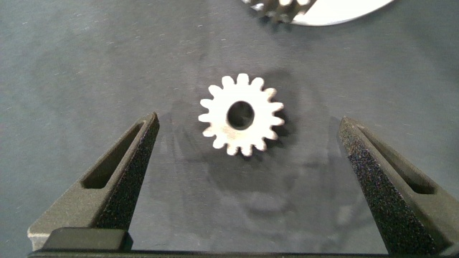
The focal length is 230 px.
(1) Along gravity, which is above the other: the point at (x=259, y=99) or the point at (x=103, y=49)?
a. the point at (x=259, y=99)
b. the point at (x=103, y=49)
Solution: a
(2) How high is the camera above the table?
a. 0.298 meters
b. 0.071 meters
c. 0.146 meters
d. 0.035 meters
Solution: c
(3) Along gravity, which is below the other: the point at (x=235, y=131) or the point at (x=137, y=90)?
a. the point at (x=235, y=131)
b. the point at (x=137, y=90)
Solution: b
